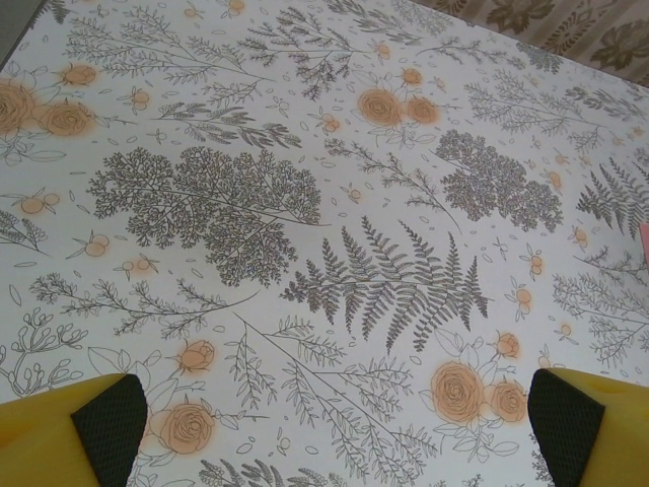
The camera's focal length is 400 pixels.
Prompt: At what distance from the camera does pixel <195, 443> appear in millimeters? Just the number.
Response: 222

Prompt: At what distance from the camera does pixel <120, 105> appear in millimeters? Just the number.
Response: 286

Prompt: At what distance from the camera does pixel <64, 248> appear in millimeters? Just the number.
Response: 242

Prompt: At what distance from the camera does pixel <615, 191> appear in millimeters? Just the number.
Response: 386

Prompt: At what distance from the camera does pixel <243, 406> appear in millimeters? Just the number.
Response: 235

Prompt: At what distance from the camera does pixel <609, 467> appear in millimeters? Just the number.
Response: 68

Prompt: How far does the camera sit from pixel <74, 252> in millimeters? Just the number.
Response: 243

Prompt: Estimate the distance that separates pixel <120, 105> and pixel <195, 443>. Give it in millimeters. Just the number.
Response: 237

